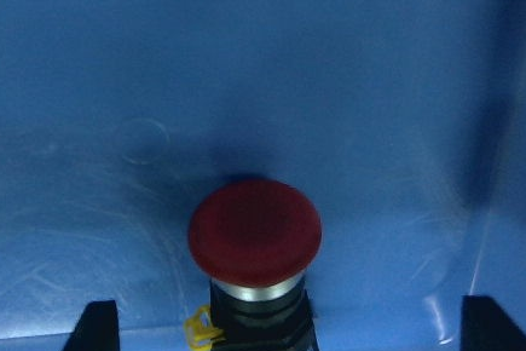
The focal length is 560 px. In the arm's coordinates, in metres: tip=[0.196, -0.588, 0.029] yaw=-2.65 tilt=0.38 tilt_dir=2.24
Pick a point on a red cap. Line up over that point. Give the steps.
Red cap: pixel (255, 230)
Spot straight below the gripper: (284, 303)
Error right in the picture ≈ -0.007 m
Error up in the picture ≈ 0.020 m
Picture right, in the arm's axes = (cos(yaw), sin(yaw)) = (cos(-2.65), sin(-2.65)) = (-0.882, -0.472)
Picture up, in the arm's axes = (-sin(yaw), cos(yaw)) = (0.472, -0.882)
Move = error right × picture right + error up × picture up = -0.007 × (-0.882, -0.472) + 0.020 × (0.472, -0.882) = (0.016, -0.014) m
Goal = tip + move = (0.196, -0.588) + (0.016, -0.014) = (0.212, -0.602) m
Length of the move = √(0.016² + (-0.014)²) = 0.021 m
Lined up before moving (within 0.02 m)? 0.021 ≥ 0.02, so no
